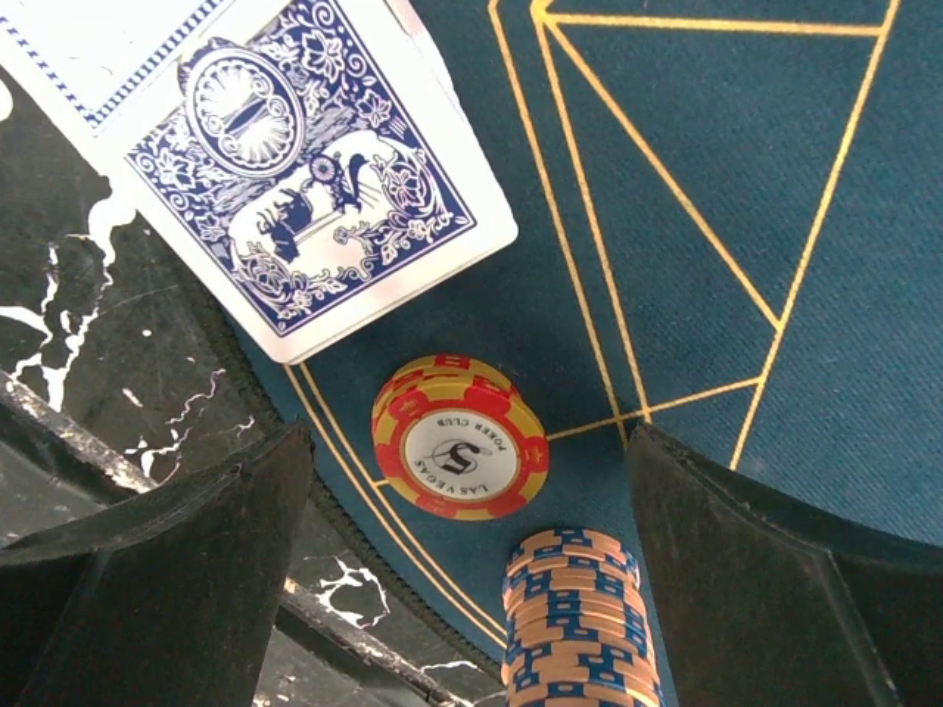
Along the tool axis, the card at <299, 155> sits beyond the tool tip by 1.6 cm.
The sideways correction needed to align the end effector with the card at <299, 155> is 3.0 cm to the left.
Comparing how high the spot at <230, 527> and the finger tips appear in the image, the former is lower.
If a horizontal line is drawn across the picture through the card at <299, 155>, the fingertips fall below it.
